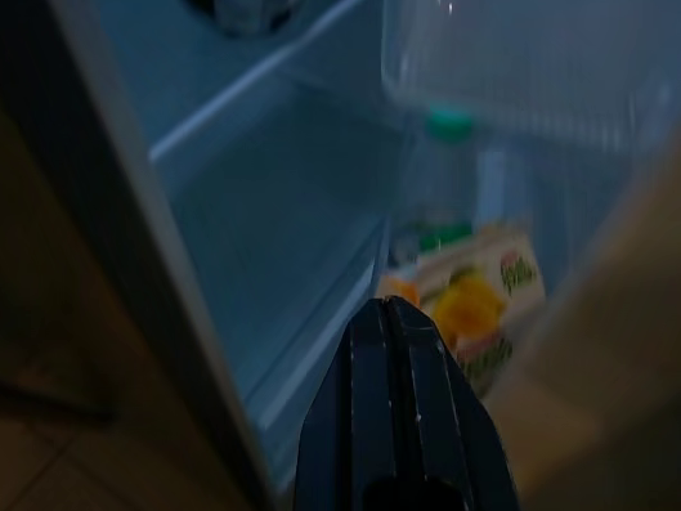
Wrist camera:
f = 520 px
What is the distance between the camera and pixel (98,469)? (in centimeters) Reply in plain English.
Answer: Pixel (98,469) appears at a camera distance of 75.4 centimeters.
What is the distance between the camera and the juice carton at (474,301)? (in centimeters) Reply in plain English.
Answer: The juice carton at (474,301) appears at a camera distance of 23.6 centimeters.
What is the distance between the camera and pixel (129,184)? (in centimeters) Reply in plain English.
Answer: Pixel (129,184) appears at a camera distance of 16.9 centimeters.
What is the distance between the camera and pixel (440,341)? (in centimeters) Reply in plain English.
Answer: Pixel (440,341) appears at a camera distance of 8.6 centimeters.
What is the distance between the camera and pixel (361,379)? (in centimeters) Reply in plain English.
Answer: Pixel (361,379) appears at a camera distance of 7.8 centimeters.
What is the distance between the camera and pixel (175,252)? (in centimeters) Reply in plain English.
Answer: Pixel (175,252) appears at a camera distance of 21.9 centimeters.
